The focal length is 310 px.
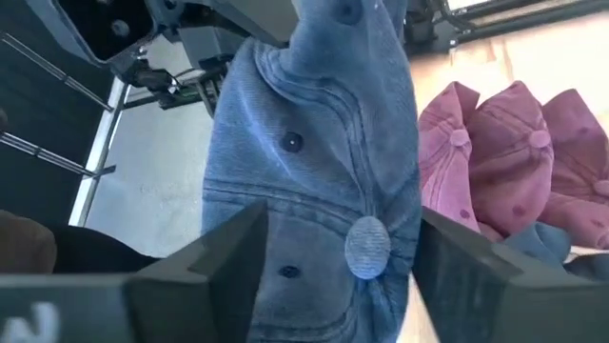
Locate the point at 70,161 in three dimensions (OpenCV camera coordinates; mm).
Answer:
(-1649, -74, 2182)

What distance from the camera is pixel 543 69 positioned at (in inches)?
20.38

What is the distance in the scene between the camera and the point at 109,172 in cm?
216.0

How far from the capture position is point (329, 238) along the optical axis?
3.99 inches

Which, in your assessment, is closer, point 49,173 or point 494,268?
point 494,268

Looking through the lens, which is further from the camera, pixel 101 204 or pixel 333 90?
pixel 101 204

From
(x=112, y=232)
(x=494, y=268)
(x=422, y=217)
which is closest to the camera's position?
(x=494, y=268)

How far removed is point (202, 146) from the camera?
75.69 inches

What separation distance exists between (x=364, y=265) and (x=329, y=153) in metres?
0.04

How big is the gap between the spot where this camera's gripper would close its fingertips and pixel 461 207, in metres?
0.24

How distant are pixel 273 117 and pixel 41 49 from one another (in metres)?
2.72

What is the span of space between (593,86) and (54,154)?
105.35 inches

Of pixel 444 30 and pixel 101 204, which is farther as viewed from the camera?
pixel 101 204

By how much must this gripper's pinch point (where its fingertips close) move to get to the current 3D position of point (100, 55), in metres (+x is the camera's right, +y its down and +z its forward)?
(-0.119, -0.081, 0.055)

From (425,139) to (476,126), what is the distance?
0.06 metres

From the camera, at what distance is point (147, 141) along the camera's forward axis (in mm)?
2140

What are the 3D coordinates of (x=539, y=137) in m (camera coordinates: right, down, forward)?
(0.224, -0.033, 0.293)

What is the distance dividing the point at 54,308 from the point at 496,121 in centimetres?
38.1

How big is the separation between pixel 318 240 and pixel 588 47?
0.66 metres

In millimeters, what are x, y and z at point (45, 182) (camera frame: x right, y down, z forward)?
(-1701, 69, 2025)

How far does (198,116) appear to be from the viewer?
205.0cm

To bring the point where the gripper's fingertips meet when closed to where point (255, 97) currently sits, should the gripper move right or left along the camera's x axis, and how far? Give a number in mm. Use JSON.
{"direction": "left", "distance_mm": 27}

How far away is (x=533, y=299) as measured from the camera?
0.170 feet

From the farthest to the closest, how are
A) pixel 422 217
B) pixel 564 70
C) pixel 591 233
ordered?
pixel 564 70
pixel 591 233
pixel 422 217

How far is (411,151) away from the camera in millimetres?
91

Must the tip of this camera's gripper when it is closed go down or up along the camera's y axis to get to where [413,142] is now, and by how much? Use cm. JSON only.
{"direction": "up", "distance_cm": 2.7}

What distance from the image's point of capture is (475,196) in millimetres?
338
